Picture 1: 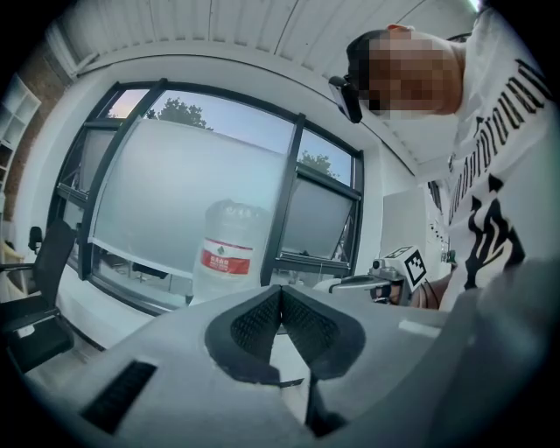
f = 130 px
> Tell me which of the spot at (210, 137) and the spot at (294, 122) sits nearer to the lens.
The spot at (210, 137).
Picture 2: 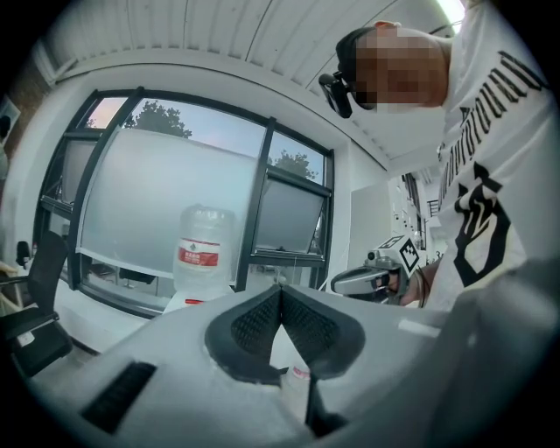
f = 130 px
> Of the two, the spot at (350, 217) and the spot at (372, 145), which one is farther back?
The spot at (372, 145).
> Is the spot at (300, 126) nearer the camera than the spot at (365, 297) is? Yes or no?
No.
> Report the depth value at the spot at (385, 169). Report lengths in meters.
1.962 meters.
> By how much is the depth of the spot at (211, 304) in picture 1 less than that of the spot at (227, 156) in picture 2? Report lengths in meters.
1.082 meters.
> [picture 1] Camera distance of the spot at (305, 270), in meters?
1.094 meters.
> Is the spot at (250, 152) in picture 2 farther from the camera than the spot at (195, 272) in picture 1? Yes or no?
Yes.
